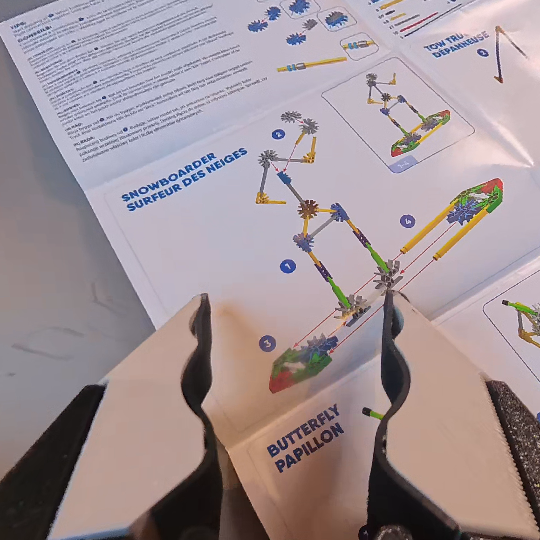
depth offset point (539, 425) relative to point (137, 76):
-171 millimeters
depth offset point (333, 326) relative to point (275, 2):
-98 millimeters
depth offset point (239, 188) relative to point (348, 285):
30 millimeters
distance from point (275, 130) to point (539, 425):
186 millimeters
